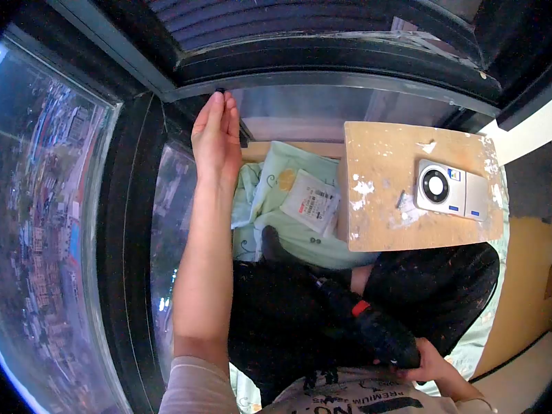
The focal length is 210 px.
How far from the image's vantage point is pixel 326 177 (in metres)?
0.549

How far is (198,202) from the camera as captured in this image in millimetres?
283

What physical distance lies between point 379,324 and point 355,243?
1.027 ft

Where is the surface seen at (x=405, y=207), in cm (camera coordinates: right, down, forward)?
(18.9, 0.3, 27.1)

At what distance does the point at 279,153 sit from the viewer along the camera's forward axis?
1.631ft

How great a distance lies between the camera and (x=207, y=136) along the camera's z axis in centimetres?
27.4

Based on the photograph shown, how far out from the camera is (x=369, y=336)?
43.4 centimetres

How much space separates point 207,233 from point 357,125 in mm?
274

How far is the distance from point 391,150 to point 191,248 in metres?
0.328

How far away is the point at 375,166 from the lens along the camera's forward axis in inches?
11.27

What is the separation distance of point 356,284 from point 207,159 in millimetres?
393

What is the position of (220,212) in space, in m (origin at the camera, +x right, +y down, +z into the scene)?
(-0.077, 0.008, 0.290)

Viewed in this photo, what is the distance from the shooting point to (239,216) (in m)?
0.539

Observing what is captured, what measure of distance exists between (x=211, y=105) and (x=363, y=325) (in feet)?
1.845

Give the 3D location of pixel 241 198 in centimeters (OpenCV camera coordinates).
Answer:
(-9.3, -2.4, 56.9)

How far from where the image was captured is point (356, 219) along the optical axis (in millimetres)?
287

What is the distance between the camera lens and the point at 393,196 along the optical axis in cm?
27.8
